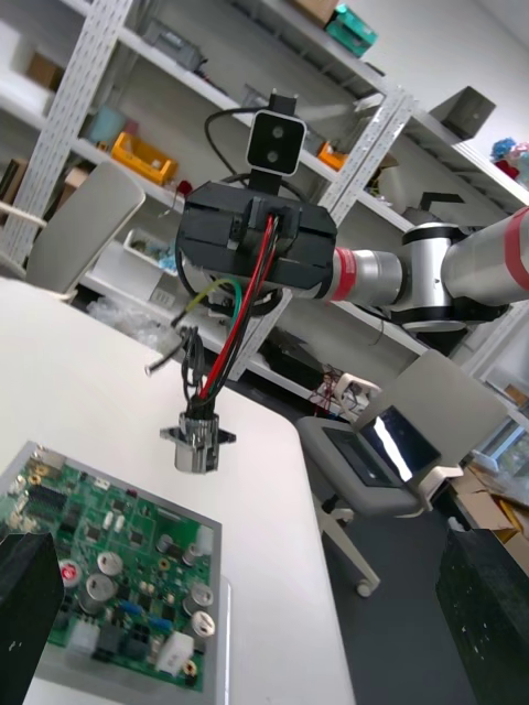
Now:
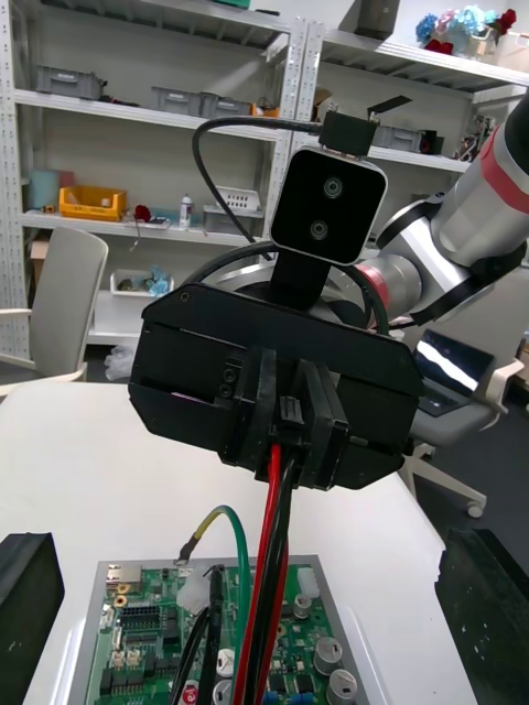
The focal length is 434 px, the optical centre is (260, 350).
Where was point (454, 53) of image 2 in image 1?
[517, 180]
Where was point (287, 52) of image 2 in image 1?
[376, 110]
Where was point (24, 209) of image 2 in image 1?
[79, 136]
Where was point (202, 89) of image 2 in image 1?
hidden
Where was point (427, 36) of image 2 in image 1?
[500, 155]
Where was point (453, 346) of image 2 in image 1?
[408, 430]
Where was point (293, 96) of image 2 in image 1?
[365, 150]
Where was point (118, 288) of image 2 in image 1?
[131, 245]
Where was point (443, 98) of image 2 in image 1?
[491, 214]
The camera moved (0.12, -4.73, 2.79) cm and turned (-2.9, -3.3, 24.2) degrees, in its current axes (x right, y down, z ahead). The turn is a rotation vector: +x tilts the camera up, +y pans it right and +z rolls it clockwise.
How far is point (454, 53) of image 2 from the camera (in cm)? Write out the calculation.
Match in image 1: (517, 180)
Lens distortion: too large to triangulate
Estimated depth ≈ 237.9 cm
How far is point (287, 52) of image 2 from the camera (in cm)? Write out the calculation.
Match in image 1: (376, 110)
Lens distortion: too large to triangulate
Estimated depth ≈ 226.1 cm
